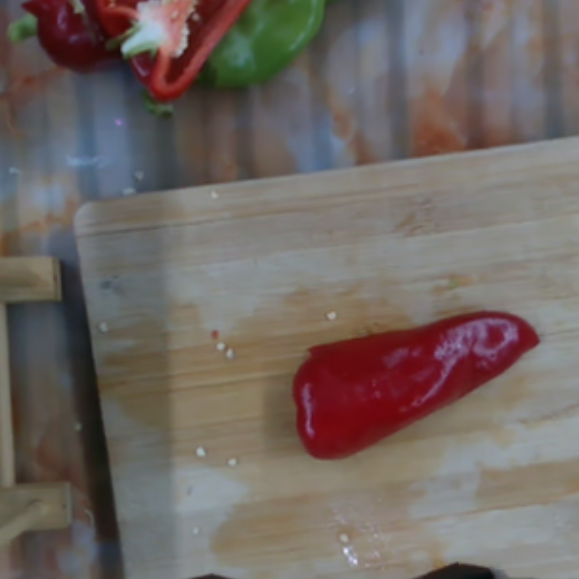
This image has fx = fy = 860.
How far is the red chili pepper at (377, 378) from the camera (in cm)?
42.3
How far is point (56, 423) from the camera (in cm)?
44.6
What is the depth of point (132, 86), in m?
0.444
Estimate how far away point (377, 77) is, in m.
0.446
